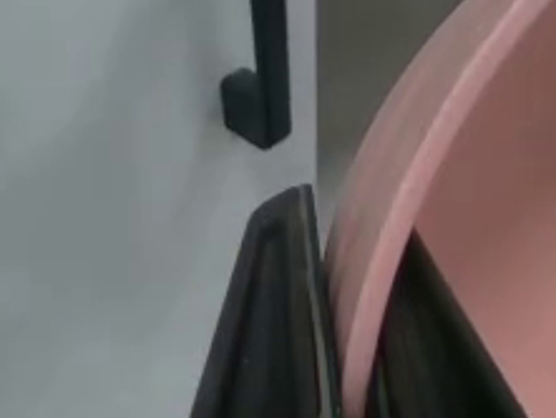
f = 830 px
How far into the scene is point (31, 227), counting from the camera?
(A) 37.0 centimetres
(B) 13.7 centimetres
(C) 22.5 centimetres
C
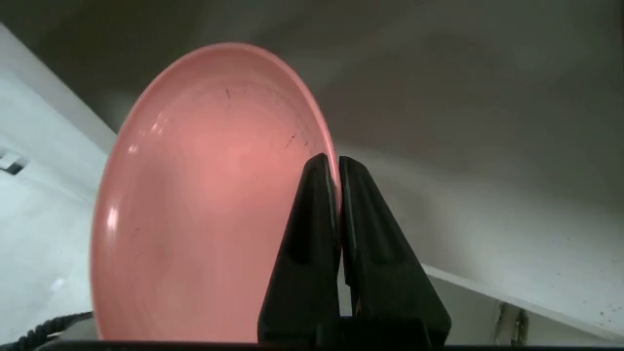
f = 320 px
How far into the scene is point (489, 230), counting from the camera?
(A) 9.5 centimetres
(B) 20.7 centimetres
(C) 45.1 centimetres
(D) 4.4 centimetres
B
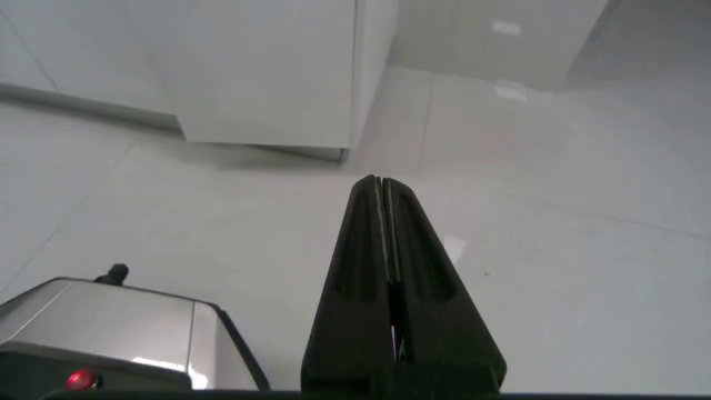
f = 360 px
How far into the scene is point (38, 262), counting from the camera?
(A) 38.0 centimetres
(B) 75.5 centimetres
B
